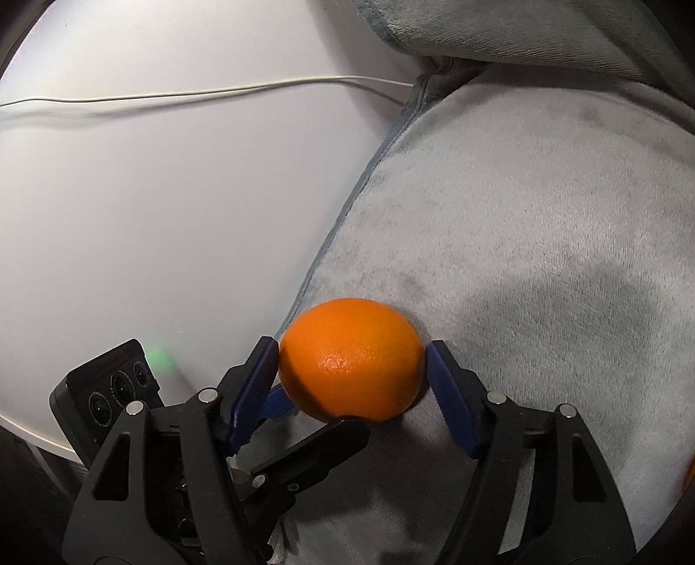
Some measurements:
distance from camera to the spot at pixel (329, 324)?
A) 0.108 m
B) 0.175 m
A
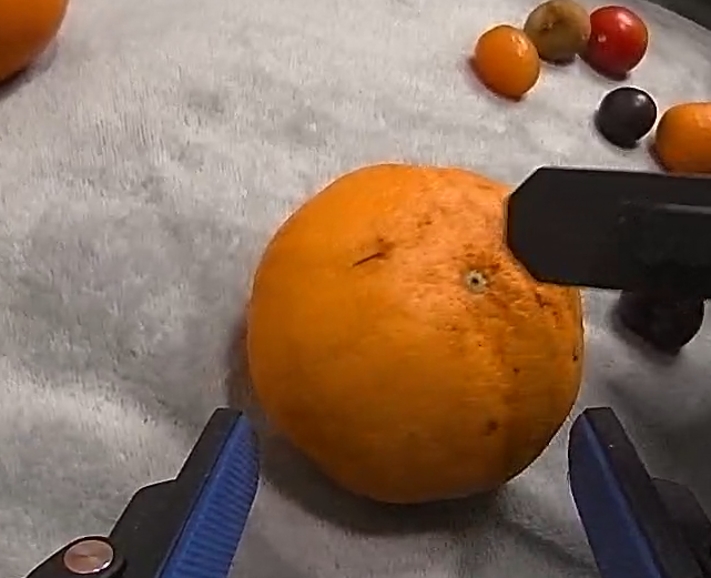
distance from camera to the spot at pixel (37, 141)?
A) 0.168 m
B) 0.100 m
A
